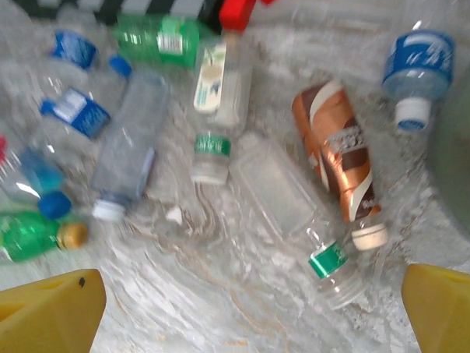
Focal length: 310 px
**Question:** Would you disagree or agree with calling it a mistake to say the blue cap at [54, 204] is left of the gripper from the camera's view?
**Answer:** Disagree

**Question:** Which arrow key, left or right, moves a cursor on this image from the crushed green bottle at [166, 39] toward the blue cap at [54, 204]?
**Answer:** Left

**Question:** Is the crushed green bottle at [166, 39] in the direction the gripper goes when it moves left in the camera image?
**Answer:** Yes

